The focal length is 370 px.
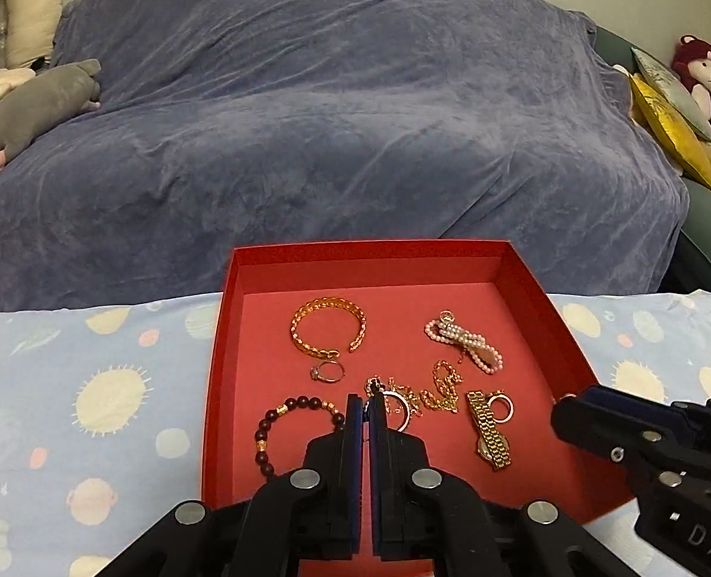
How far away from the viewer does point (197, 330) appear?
10.97 inches

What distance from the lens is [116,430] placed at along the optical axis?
203 mm

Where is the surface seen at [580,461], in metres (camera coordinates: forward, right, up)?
(0.203, 0.158, -0.120)

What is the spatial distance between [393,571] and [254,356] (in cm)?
17.7

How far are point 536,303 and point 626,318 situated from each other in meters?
0.17

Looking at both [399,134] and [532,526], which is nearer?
[532,526]

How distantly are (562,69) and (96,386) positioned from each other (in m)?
1.45

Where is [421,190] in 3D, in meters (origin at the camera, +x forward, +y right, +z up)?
(0.693, 0.126, 0.191)

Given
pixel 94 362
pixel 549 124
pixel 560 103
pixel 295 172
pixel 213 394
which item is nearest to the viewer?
pixel 213 394

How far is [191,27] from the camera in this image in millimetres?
835

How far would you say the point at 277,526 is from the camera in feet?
0.20

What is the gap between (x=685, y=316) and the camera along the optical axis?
338mm

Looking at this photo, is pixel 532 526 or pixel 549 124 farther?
pixel 549 124

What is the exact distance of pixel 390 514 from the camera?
0.223ft

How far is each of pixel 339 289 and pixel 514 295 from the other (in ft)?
0.51

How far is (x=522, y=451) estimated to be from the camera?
214 millimetres

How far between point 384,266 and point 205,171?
1.580ft

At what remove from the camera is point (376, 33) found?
870 mm

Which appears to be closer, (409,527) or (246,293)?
(409,527)

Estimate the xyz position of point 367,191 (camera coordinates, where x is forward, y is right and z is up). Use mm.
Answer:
(683, 22, 184)

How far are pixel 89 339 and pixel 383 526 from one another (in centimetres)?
29.9

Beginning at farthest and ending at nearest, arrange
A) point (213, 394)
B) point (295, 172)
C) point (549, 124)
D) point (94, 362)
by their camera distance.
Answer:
point (549, 124) > point (295, 172) > point (94, 362) > point (213, 394)

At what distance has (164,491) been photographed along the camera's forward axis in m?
0.18
